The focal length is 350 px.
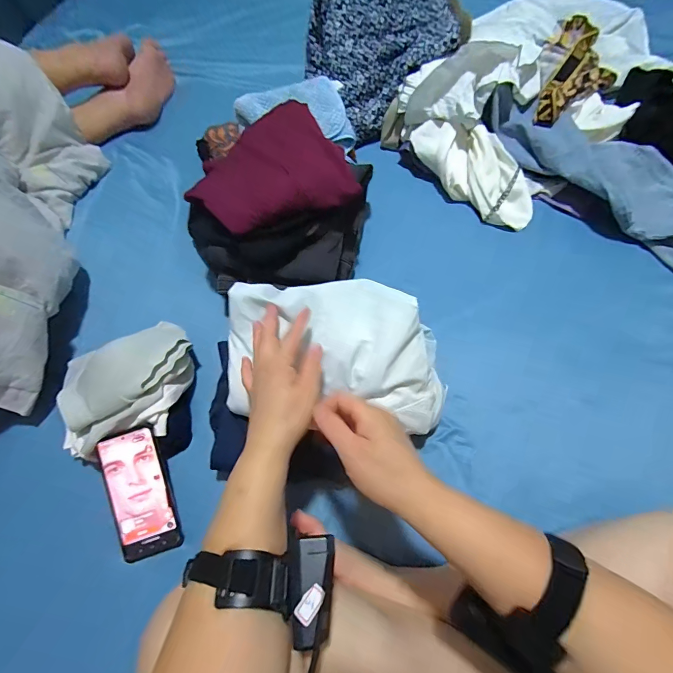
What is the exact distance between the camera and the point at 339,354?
0.426 m

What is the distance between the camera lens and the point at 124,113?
790mm

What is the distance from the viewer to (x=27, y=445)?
0.556m

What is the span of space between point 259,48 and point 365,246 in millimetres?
800

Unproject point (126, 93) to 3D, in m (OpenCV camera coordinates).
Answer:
(-0.469, -0.543, 0.784)

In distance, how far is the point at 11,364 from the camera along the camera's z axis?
48.6 cm

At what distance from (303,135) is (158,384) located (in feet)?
1.315

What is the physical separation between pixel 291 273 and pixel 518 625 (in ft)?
1.511

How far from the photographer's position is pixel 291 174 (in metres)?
0.491

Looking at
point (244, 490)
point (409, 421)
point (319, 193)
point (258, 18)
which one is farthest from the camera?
point (258, 18)

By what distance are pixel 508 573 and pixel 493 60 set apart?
728 mm

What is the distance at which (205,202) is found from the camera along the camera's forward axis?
48.4cm

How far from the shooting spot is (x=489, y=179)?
629 mm

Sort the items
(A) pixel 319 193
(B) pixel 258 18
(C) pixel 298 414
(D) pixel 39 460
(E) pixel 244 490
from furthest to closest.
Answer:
(B) pixel 258 18 → (D) pixel 39 460 → (A) pixel 319 193 → (C) pixel 298 414 → (E) pixel 244 490

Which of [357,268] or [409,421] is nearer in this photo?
[409,421]

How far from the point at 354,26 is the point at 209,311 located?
57.2cm

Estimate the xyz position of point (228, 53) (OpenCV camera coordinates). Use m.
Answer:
(-0.299, -0.786, 0.972)

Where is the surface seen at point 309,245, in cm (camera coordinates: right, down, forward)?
(-4.0, -13.8, 52.8)

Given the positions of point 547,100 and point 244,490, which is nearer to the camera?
point 244,490

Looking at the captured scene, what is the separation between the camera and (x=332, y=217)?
0.517 m

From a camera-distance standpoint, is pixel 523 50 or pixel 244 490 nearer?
pixel 244 490

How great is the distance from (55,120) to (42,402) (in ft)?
1.812

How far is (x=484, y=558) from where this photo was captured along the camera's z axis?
0.814 feet
